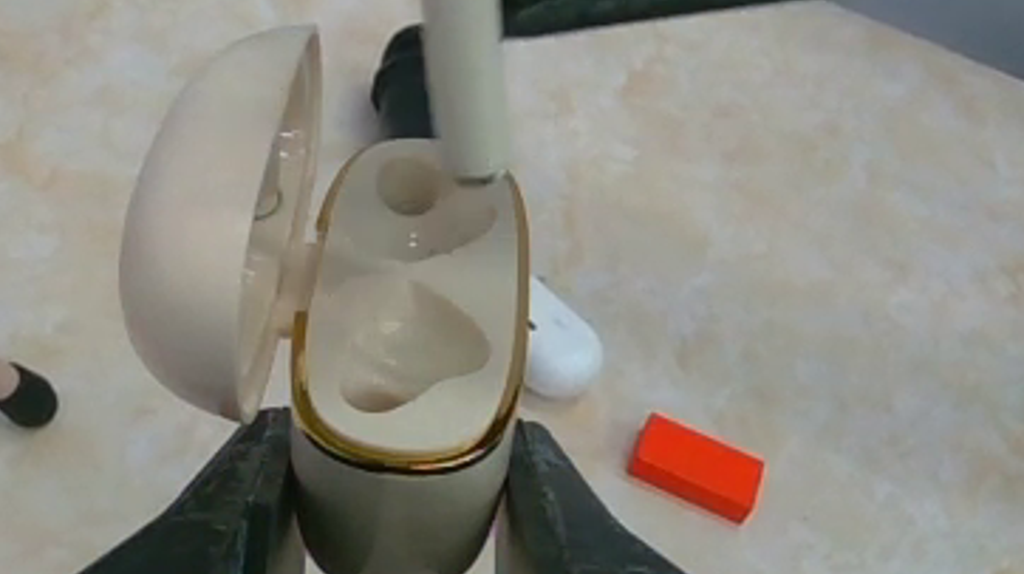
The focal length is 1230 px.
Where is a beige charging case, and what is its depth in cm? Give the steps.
Location: (394, 292)
Opposite edges: (144, 168), (503, 439)
Size in pixels = √((503 − 144)² + (439 − 168)²) = 450 px
True size ≈ 4.1 cm
Distance from the camera = focal length × true size / size in pixels = 1230 × 4.1 / 450 = 11.2 cm
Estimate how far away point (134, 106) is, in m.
0.592
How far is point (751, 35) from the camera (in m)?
0.708
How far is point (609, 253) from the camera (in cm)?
57.8
